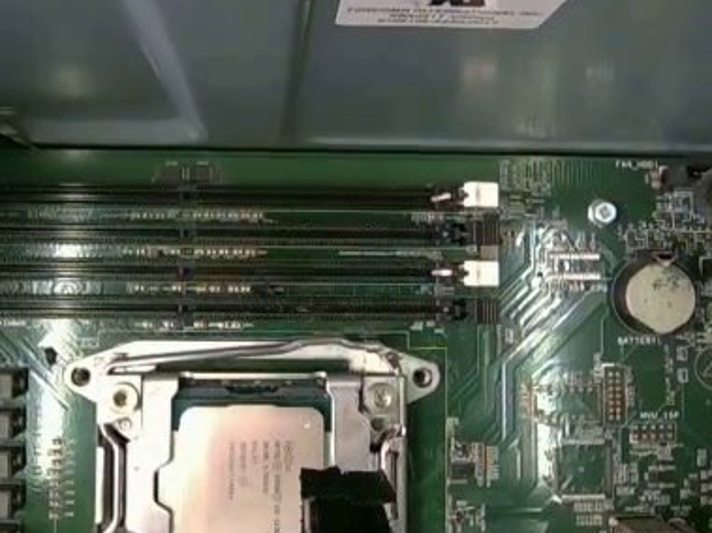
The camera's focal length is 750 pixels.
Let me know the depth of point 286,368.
~205 millimetres
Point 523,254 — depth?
~215 millimetres
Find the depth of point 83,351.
~201 millimetres
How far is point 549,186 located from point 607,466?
~80 millimetres
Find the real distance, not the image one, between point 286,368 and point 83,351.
~56 millimetres
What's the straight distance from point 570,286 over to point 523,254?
~16 millimetres
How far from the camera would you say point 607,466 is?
~218 millimetres
